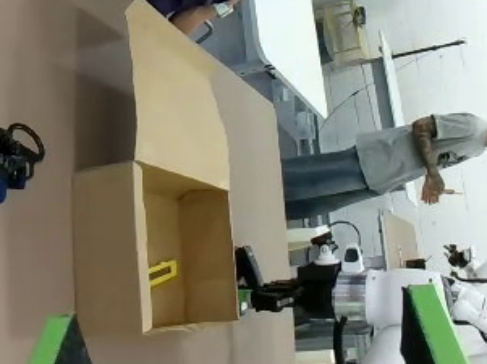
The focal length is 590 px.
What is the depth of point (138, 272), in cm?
57.9
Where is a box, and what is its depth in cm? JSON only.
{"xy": [133, 230], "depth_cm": 59.1}
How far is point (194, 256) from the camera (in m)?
0.821
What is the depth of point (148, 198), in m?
0.778
